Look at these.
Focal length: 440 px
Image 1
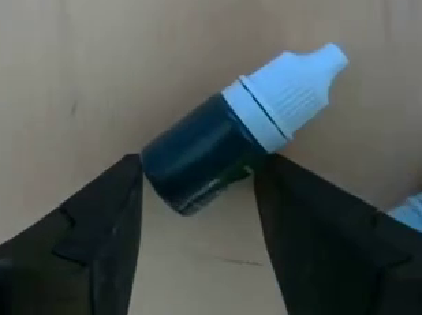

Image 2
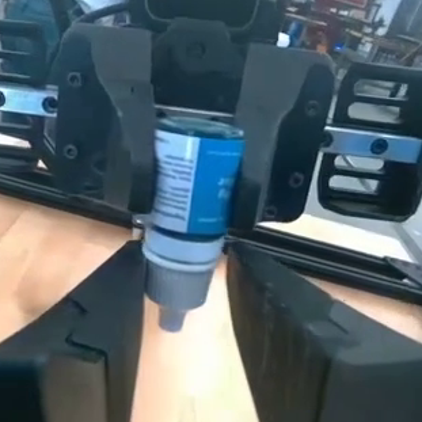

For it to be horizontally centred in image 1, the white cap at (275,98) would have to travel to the left.
